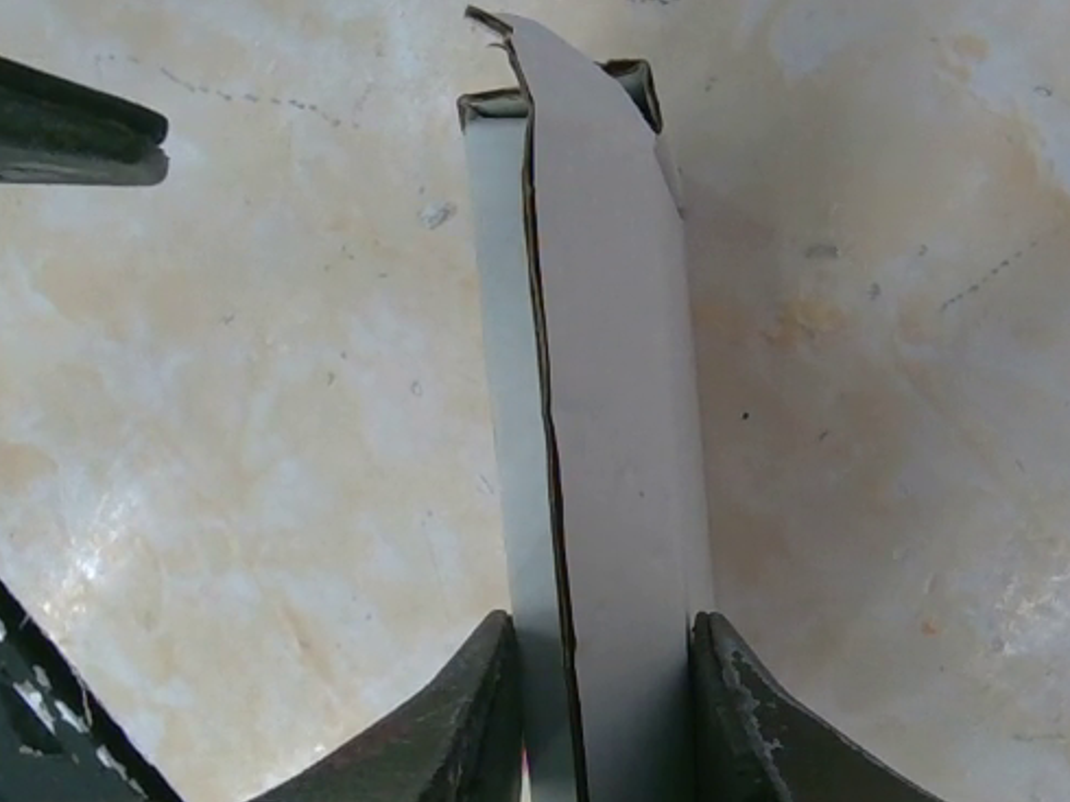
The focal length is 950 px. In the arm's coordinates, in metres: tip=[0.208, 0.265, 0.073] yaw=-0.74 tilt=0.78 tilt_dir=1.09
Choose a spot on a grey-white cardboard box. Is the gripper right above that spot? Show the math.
Grey-white cardboard box: at (590, 361)
Where the gripper would land: (690, 563)
Error right in the picture ≈ 0.005 m (measured parallel to the ground, though from here the point appears left of the landing spot)
Error up in the picture ≈ 0.042 m
Picture right, in the arm's axes = (cos(yaw), sin(yaw)) = (cos(-0.74), sin(-0.74)) = (0.738, -0.674)
Picture up, in the arm's axes = (-sin(yaw), cos(yaw)) = (0.674, 0.738)
Move = error right · picture right + error up · picture up = 0.005 · (0.738, -0.674) + 0.042 · (0.674, 0.738) = (0.032, 0.028) m
Target = tip + move = (0.208, 0.265) + (0.032, 0.028) = (0.240, 0.293) m
Length of the move = √(0.032² + 0.028²) = 0.043 m
Lined up (within 0.02 m)? 0.043 ≥ 0.02, so no
